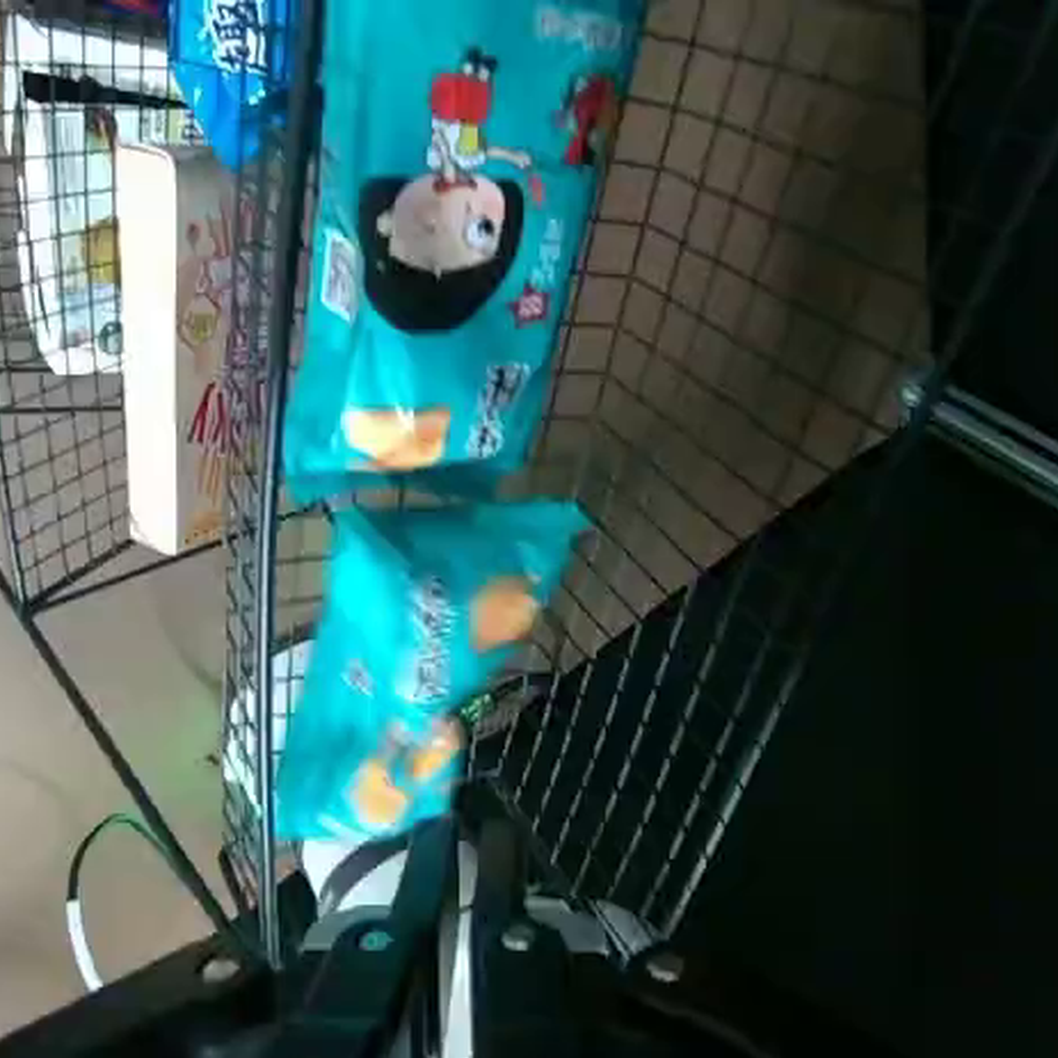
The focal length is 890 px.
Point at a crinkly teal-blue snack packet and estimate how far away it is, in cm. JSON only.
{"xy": [469, 113], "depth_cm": 13.8}
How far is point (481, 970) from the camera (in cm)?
10.5
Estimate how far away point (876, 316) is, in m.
0.81
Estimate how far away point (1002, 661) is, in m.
0.74
